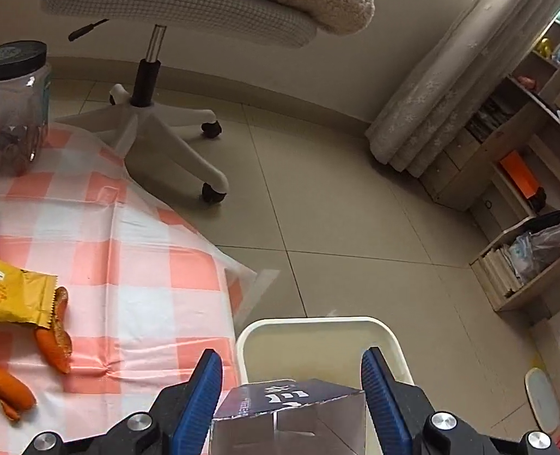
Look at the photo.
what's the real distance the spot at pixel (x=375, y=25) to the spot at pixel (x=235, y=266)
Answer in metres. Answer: approx 1.209m
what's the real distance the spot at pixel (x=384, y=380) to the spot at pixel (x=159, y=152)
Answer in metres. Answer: approx 0.912m
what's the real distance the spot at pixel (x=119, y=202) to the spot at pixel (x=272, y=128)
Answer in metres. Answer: approx 0.958m
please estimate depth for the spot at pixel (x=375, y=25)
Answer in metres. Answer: Approximately 1.146m.
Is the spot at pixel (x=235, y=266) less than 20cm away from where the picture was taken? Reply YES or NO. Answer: NO
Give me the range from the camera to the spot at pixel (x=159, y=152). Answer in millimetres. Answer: 884mm or so.
